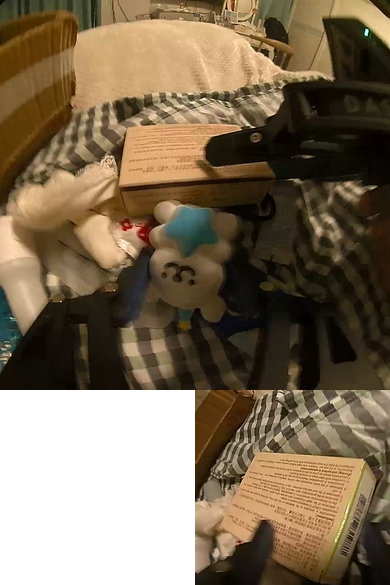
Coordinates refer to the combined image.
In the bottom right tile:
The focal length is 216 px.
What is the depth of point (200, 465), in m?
0.258
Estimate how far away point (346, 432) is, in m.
0.141
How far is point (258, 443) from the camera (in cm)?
19.0
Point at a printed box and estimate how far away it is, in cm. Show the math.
Location: (301, 512)
Endpoints: (276, 562), (321, 456)
Apparent size = sqrt((321 - 276)^2 + (562 - 456)^2) = 115 px
True size ≈ 7.1 cm
Depth = focal length * true size / apparent size = 216 * 7.1 / 115 = 13.3 cm
